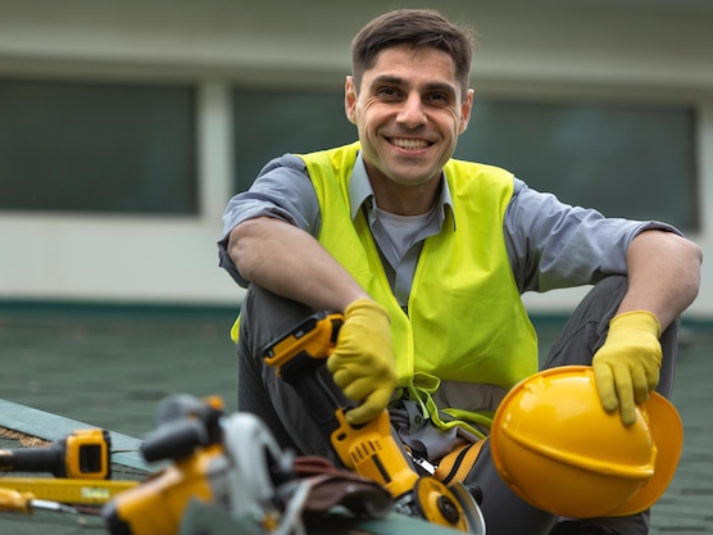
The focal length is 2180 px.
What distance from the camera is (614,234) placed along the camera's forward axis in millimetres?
4575

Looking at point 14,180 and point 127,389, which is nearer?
point 127,389

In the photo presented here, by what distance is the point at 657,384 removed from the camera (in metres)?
4.23

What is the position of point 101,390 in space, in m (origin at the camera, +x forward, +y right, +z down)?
(7.88, -0.92, 0.45)

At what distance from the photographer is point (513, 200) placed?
15.9 feet

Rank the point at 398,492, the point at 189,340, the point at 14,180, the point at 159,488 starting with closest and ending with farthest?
1. the point at 159,488
2. the point at 398,492
3. the point at 189,340
4. the point at 14,180

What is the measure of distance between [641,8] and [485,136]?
4.14ft

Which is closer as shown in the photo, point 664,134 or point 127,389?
point 127,389

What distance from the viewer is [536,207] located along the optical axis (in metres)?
4.78

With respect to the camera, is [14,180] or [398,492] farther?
[14,180]

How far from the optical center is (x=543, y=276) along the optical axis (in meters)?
4.79

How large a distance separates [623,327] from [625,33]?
9.85 m

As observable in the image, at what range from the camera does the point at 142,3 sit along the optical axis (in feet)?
41.6

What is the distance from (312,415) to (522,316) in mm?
804

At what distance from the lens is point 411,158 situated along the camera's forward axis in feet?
15.3

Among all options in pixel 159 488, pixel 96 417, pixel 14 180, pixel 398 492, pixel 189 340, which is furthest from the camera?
pixel 14 180

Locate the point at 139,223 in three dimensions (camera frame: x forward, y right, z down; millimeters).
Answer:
(12649, -1262, -253)

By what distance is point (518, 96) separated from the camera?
45.5 ft

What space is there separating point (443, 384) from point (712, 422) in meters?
3.48

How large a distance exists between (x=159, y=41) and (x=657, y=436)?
28.5 ft

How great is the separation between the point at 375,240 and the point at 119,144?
829cm

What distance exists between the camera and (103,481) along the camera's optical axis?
384 cm

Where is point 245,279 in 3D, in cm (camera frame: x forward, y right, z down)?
(436, -22, 2)
